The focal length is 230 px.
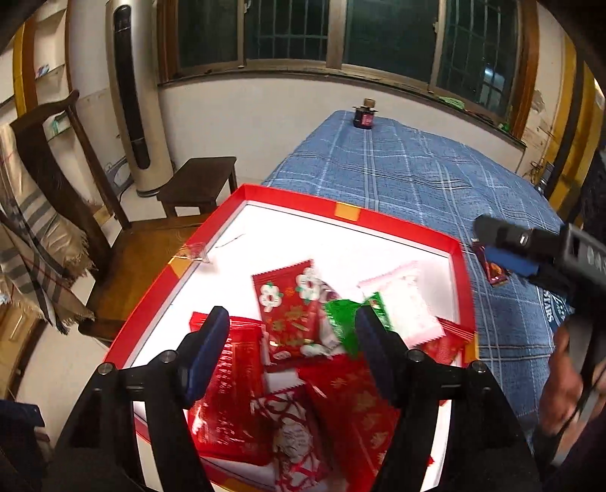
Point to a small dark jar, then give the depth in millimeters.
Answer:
(363,117), 562 millimeters

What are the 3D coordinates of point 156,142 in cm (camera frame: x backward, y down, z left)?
(-144.2, -81.8, 103.6)

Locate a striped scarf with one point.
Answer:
(41, 226)

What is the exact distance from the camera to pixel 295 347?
133mm

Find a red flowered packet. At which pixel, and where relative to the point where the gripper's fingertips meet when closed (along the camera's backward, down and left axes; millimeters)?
[291, 307], offset (-17, 3, 0)

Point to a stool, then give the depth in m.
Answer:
(200, 181), 0.881 m

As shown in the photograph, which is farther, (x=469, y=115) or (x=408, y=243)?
(x=469, y=115)

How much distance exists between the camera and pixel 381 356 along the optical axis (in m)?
0.078

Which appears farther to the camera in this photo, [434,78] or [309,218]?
[434,78]

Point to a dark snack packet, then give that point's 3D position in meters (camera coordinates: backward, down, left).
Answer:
[492, 268], at (-0.226, 0.027, -0.269)

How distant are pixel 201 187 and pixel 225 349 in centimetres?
84.0

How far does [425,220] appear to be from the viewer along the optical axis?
0.296 m

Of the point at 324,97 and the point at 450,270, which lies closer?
the point at 450,270

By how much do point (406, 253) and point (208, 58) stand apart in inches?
74.42

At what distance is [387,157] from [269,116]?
123.4 cm

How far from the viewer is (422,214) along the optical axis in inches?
12.01

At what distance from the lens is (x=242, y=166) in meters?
1.728

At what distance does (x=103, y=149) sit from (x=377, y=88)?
1985 millimetres

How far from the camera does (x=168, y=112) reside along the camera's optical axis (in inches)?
58.66

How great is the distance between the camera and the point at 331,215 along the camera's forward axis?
0.253 m

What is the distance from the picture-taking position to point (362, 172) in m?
0.375

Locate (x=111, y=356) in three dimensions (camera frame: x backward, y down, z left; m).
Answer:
(-0.118, 0.079, 0.131)

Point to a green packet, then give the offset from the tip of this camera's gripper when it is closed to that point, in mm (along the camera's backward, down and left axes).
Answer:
[342,322], offset (-18, 14, -34)
